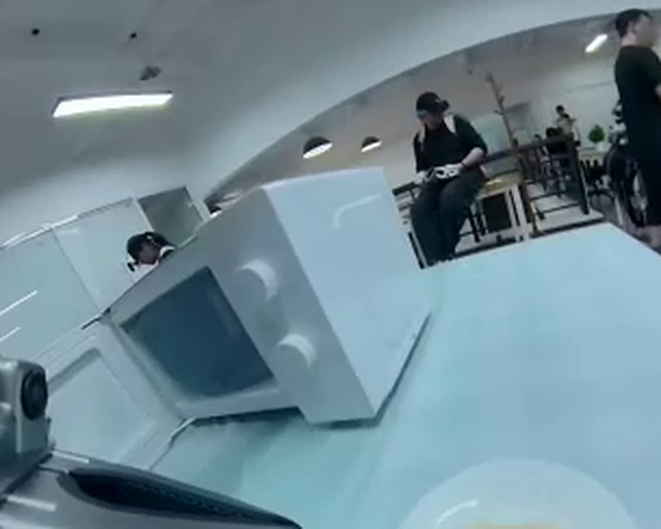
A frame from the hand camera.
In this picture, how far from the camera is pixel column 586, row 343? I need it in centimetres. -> 27.9 centimetres.
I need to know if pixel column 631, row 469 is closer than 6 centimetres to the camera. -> No.
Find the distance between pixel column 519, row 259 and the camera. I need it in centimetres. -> 64.2 centimetres.
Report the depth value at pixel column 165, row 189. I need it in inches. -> 171.3 inches.
